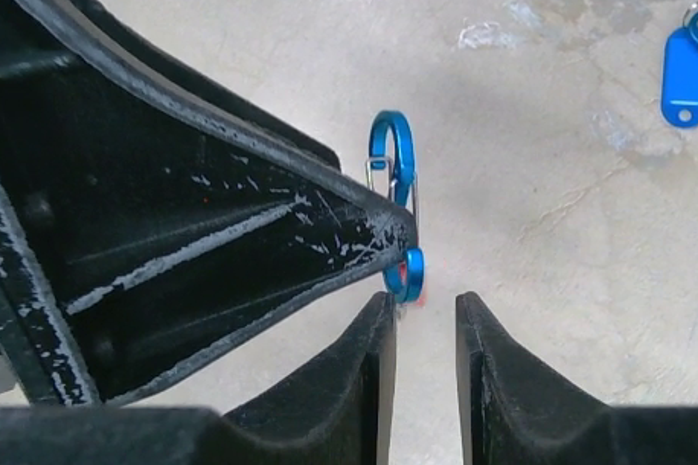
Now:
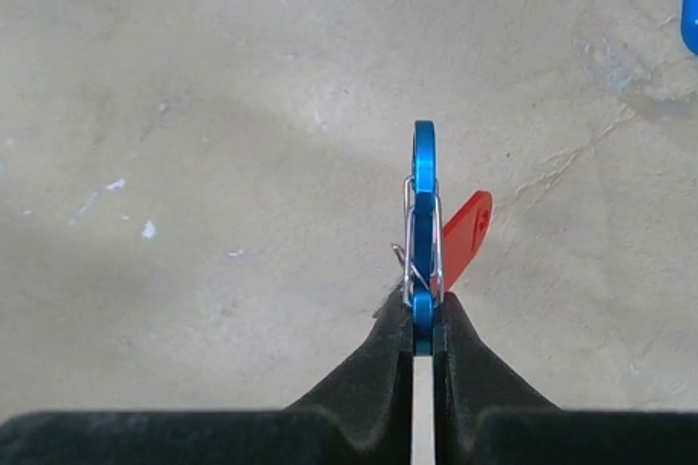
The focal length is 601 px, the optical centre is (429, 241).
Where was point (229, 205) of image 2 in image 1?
hidden
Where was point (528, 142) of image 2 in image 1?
[550, 181]
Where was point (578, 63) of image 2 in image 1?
[587, 127]
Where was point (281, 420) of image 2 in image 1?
on the gripper
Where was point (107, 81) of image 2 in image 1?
hidden
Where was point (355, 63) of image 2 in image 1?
[427, 120]
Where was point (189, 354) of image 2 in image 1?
[279, 333]
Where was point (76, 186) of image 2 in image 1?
hidden
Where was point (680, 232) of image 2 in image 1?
[662, 251]
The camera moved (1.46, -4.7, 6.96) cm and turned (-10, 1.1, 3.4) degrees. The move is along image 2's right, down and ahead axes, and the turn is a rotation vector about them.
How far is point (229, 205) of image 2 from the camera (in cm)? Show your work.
Same point in image 1: hidden, so can't triangulate
Depth by eye ≈ 22.8 cm
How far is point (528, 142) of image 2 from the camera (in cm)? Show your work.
Same point in image 1: (550, 181)
Lens distortion: small
Without the rotation = (550, 181) rotated by (10, -1.1, -3.4) degrees = (535, 65)
Disparity in y = 65 - 142 = -77 px
Pixels from centre = 65 - 241 = -176 px
Depth = (focal length × move down - pixels from centre × move ahead) / disparity = (601 × (-4.7) - (-176) × 6.96) / (-77) = (-2824.7 - (-1224.96)) / (-77) = -1599.74 / (-77) = 20.8 cm
